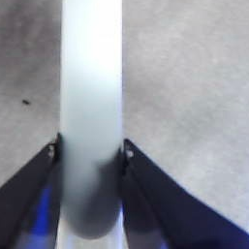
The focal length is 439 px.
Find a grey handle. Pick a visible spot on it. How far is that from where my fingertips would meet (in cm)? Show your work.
Where the fingertips would meet: at (90, 154), depth: about 13.3 cm
Grey handle: at (91, 26), depth: about 11.7 cm
Ahead = object depth - fingertip depth = 11.7 - 13.3 = -1.6 cm
Right of the fingertips: about 0.0 cm
Down from the fingertips: about -3.7 cm
Distance = sqrt(ahead^2 + right^2 + down^2) = sqrt((-1.6)^2 + 0.0^2 + (-3.7)^2) = 4.0 cm
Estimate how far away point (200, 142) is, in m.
0.256
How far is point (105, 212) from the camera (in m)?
0.120
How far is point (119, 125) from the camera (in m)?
0.120
